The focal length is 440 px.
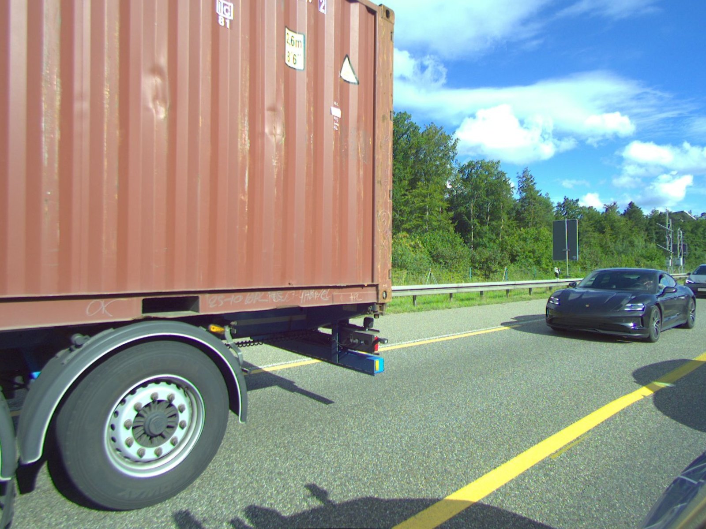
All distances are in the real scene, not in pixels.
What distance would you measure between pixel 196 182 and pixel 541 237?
4341 centimetres

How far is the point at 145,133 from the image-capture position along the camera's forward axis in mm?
2577

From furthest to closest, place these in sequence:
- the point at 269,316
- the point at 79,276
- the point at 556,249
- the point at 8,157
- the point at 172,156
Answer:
the point at 556,249 > the point at 269,316 > the point at 172,156 > the point at 79,276 > the point at 8,157

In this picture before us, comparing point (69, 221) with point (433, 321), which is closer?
point (69, 221)

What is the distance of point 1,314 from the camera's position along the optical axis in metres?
2.12

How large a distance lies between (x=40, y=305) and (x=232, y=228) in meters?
1.17

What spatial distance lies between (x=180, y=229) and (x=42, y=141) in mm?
854

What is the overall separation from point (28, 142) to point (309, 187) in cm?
178

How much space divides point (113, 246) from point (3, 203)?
1.75 ft

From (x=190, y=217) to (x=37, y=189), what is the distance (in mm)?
828

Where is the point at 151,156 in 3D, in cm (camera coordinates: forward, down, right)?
(261, -63, -122)

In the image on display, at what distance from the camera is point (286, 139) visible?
10.5 feet

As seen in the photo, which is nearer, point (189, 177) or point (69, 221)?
point (69, 221)

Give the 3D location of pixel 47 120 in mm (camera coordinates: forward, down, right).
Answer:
(2235, -724, -1596)

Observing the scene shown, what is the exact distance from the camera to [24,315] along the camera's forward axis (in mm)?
2187

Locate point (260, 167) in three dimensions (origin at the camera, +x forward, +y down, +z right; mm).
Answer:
(3061, -661, -654)

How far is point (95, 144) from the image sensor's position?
2.38 metres

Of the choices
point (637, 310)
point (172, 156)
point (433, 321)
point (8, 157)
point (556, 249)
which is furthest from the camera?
point (556, 249)

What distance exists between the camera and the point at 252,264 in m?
3.04

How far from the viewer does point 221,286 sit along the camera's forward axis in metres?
2.91

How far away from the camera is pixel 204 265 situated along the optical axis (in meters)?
2.85

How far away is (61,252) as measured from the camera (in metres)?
2.26

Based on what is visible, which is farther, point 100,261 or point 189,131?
point 189,131
